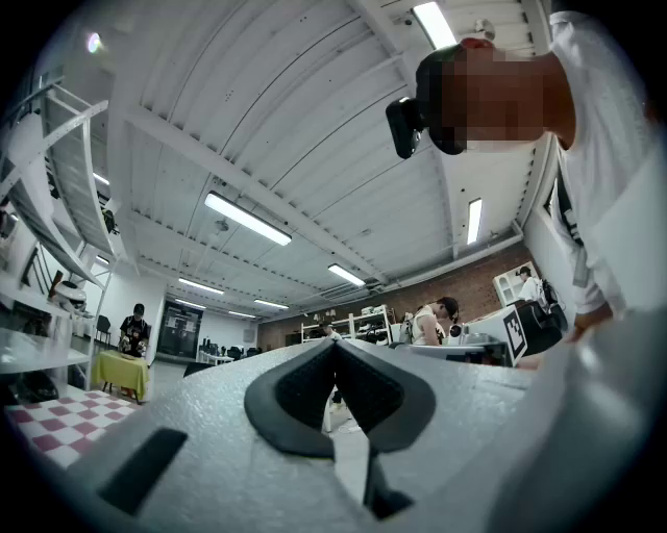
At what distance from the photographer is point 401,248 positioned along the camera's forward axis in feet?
9.81

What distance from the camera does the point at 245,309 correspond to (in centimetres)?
431.5

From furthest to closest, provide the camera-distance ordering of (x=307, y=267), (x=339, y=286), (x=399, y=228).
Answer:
(x=339, y=286), (x=307, y=267), (x=399, y=228)

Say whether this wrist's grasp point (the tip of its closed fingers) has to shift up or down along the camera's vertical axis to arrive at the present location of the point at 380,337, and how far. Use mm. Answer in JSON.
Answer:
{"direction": "down", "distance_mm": 1602}

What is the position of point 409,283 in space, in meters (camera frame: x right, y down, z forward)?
(1.879, 0.475, 3.741)

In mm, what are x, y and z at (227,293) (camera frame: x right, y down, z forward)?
(-2971, 785, 3857)

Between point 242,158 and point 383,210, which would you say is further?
point 383,210

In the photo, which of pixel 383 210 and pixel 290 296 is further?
pixel 290 296

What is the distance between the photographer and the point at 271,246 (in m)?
2.66

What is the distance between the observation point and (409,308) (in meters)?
3.61

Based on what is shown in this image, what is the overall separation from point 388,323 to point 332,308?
1811 millimetres

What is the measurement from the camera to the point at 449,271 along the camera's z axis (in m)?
3.35

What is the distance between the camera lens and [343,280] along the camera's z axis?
4030 mm

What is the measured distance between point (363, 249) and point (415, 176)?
1.57 meters

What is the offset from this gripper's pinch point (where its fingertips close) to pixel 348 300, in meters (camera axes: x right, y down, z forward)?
(0.406, 0.995, 4.451)

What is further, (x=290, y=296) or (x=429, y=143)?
(x=290, y=296)

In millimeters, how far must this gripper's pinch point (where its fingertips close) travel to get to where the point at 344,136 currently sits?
1782

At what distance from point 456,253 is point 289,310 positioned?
4641 millimetres

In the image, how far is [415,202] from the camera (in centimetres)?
203.9

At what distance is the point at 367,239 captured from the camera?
8.915 ft

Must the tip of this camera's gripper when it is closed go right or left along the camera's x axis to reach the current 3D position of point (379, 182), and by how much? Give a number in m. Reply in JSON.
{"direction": "right", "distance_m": 0.552}

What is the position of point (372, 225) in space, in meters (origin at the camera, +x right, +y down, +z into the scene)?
(0.602, -0.630, 2.415)

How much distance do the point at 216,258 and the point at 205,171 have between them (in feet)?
5.79

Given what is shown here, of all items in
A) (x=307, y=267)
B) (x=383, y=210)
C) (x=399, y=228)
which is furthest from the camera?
(x=307, y=267)

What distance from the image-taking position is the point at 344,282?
4.14 m

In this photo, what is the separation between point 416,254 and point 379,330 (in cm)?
188.9

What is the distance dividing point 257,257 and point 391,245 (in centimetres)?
261.0
